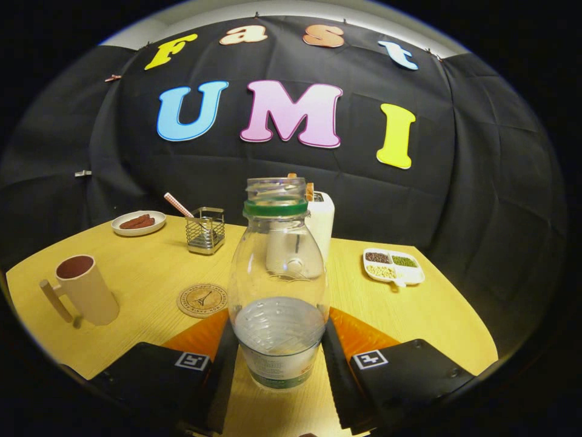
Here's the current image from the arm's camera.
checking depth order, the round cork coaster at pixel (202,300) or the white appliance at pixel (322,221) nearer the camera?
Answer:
The round cork coaster.
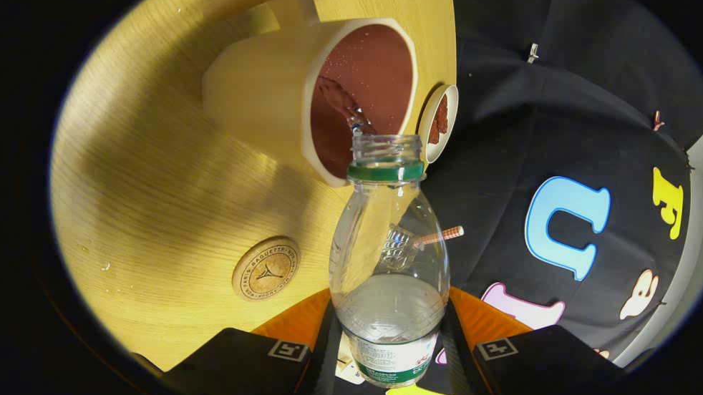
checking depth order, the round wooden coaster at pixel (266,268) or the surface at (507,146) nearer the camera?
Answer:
The round wooden coaster at pixel (266,268).
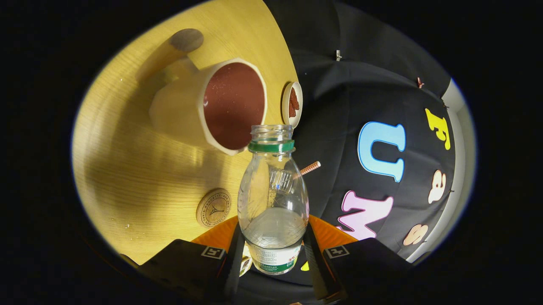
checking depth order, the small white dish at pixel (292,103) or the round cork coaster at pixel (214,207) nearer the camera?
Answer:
The round cork coaster.
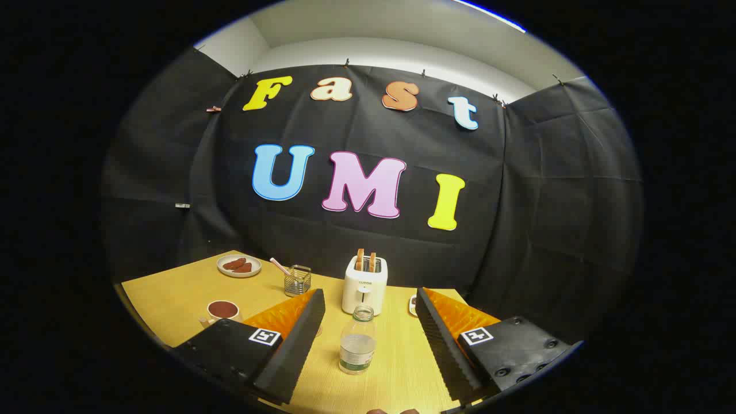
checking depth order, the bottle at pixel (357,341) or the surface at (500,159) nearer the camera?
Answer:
The bottle at pixel (357,341).
